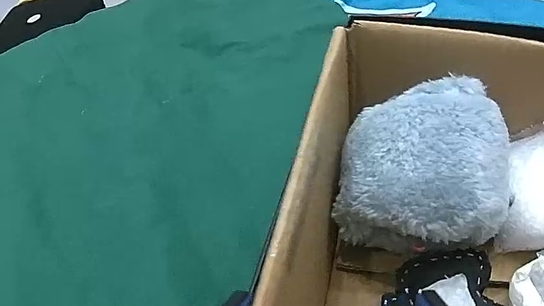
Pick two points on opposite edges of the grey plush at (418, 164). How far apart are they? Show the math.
Real size ≈ 6.7 cm
Edge pixels: (341, 164), (507, 164)
Size in pixels = 507 - 341 = 166 px
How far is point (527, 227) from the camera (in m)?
0.21
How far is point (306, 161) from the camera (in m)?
0.16
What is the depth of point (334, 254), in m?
0.23
